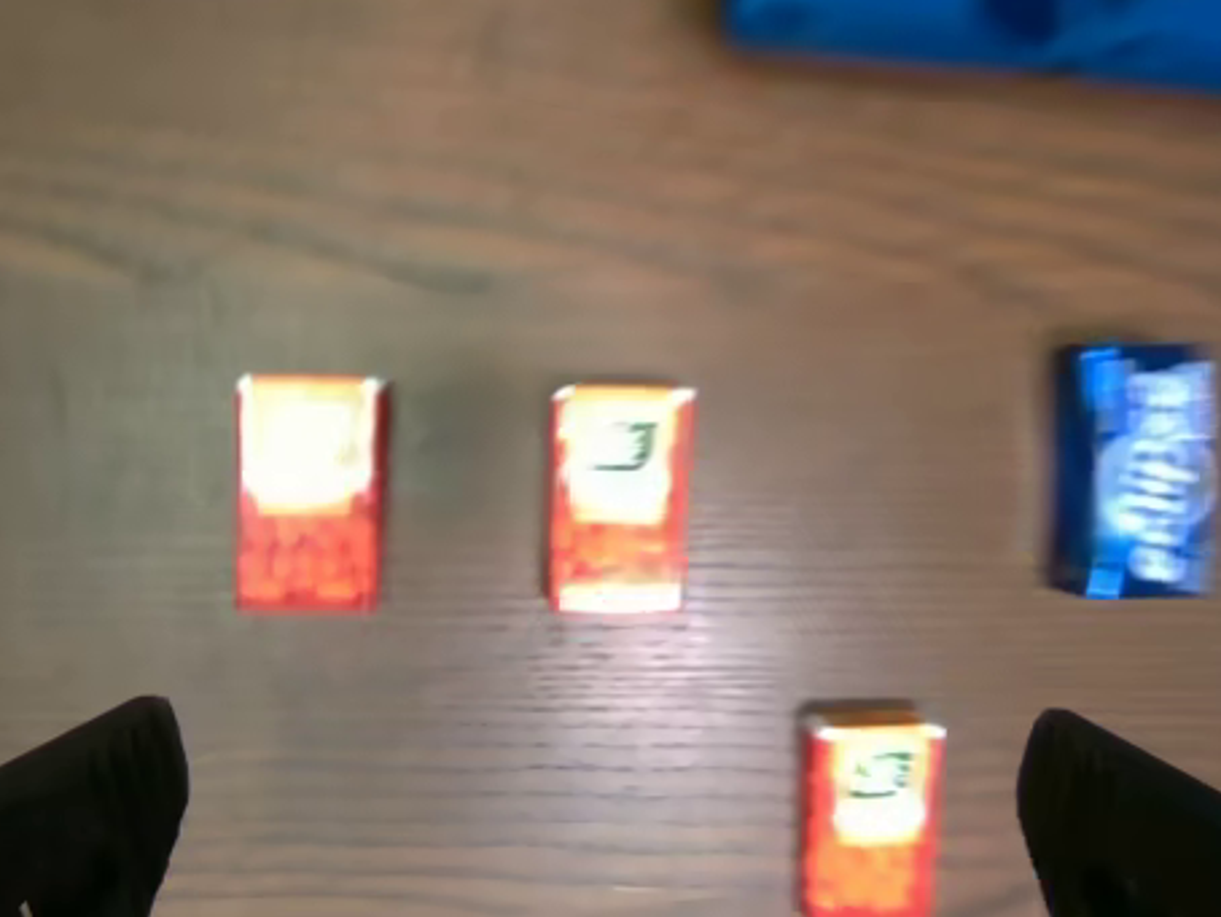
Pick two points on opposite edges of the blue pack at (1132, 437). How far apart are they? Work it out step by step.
Physical size ≈ 7.7 cm
Opposite edges: (1132, 342), (1132, 598)
Size in the image = 598 - 342 = 256 px
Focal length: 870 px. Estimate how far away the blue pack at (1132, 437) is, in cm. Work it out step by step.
Distance from the camera = focal length * physical size / size in the image = 870 * 7.7 / 256 = 26.2 cm
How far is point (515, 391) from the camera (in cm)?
25.4
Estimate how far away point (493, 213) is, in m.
0.253
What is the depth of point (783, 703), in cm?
26.6
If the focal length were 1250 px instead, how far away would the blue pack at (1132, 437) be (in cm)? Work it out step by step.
Distance from the camera = focal length * physical size / size in the image = 1250 * 7.7 / 256 = 37.6 cm
